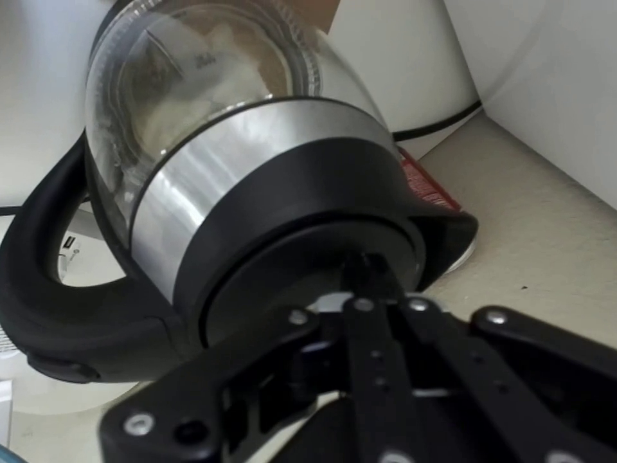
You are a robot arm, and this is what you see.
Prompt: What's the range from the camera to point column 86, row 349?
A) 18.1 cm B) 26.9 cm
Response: A)

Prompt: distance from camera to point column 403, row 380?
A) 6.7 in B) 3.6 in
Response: B)

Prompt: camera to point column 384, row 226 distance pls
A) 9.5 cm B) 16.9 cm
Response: B)

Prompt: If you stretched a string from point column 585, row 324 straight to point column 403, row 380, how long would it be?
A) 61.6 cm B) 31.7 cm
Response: B)

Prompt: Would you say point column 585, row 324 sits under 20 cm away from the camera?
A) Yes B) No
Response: B)

